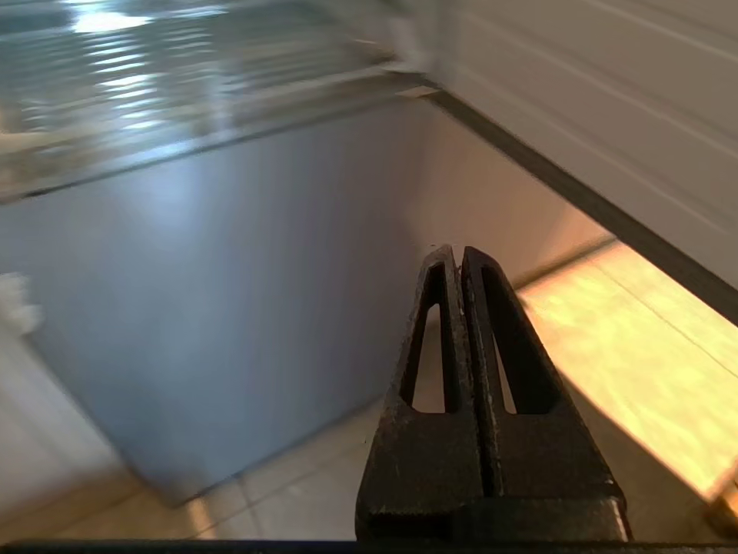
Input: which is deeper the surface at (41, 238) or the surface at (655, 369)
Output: the surface at (655, 369)
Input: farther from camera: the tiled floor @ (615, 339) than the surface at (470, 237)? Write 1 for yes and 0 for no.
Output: 1
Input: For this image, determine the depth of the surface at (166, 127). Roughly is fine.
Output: about 0.60 metres
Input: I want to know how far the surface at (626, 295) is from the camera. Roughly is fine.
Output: about 1.33 metres
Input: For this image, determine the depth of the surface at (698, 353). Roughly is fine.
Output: about 1.18 metres
